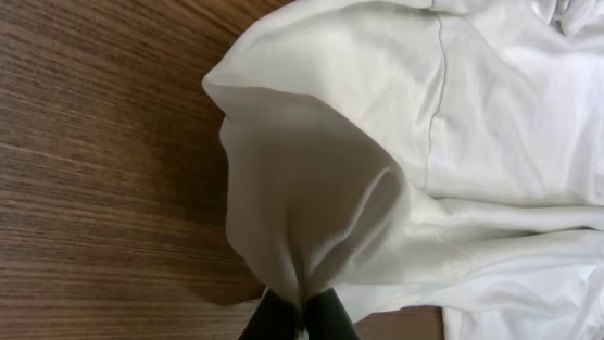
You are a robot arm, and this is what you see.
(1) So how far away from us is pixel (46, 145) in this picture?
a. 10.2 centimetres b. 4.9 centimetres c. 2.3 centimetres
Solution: a
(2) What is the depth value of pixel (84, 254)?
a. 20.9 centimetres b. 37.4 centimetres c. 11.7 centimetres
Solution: c
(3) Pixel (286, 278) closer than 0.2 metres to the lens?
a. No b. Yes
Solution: b
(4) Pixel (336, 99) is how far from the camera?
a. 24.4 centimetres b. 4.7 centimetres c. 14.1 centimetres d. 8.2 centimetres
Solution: c
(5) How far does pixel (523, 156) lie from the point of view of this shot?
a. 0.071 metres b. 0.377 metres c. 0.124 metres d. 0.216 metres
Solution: d
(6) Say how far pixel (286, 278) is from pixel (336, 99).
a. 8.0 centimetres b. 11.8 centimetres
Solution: a
